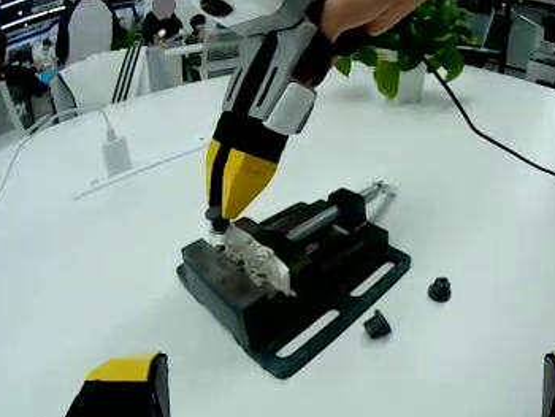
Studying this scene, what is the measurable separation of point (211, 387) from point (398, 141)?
0.466m

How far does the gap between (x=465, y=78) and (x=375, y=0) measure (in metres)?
1.332

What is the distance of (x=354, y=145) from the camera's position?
508 mm

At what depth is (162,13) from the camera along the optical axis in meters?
3.703

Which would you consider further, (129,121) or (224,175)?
(129,121)

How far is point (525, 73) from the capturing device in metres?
3.990

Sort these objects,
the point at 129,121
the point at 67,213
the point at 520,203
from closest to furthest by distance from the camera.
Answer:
the point at 520,203
the point at 67,213
the point at 129,121

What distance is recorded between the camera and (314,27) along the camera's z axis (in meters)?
0.172

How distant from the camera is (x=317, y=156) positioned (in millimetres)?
475

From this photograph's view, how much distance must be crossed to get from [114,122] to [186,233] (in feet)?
1.874

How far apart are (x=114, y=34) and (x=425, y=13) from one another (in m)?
2.377

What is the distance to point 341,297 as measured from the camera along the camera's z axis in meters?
0.237

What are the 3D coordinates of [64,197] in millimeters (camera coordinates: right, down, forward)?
(-323, -18, 429)

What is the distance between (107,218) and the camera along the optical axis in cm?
36.8

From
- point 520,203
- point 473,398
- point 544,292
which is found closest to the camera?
point 473,398

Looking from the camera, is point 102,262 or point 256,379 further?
point 102,262

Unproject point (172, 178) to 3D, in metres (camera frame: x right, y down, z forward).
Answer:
(-0.146, -0.041, 0.445)

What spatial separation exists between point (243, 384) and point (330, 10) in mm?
230

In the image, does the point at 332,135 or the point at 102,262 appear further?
the point at 332,135

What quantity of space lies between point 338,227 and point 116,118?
0.737m

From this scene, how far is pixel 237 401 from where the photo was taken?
17.6 centimetres

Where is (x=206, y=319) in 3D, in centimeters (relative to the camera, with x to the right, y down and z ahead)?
(-5.4, 8.0, 23.5)

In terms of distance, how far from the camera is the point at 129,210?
1.250 ft
